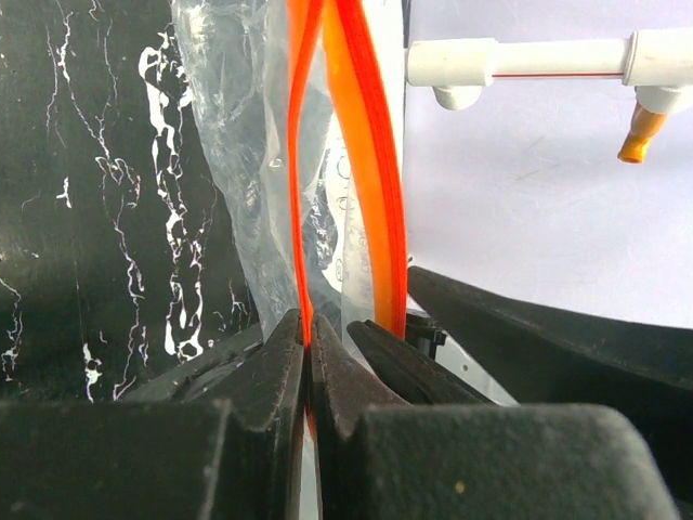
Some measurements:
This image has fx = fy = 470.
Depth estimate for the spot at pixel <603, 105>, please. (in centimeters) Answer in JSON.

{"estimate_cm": 69.3}

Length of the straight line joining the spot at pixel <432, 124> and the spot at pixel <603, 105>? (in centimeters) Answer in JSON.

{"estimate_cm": 24.6}

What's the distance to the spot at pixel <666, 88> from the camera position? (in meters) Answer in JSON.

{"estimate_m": 0.330}

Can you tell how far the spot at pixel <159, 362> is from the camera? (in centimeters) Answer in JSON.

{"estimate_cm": 31.6}

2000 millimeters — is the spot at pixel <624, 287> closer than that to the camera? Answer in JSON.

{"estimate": true}

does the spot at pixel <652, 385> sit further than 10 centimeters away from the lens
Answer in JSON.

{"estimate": true}

